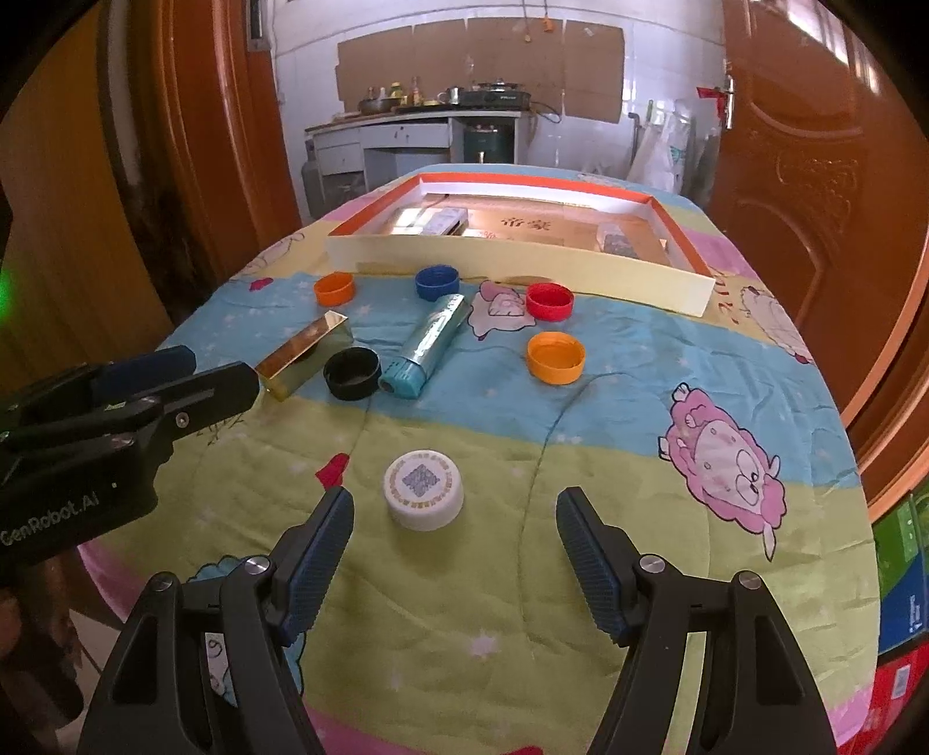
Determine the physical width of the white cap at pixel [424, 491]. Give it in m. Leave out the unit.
0.028

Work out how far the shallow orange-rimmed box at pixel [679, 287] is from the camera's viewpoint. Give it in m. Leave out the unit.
0.207

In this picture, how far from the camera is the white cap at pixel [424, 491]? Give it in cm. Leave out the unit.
12.6

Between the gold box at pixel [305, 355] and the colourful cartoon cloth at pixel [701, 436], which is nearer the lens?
colourful cartoon cloth

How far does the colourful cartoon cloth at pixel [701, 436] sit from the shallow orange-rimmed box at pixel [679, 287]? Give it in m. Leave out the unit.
0.118

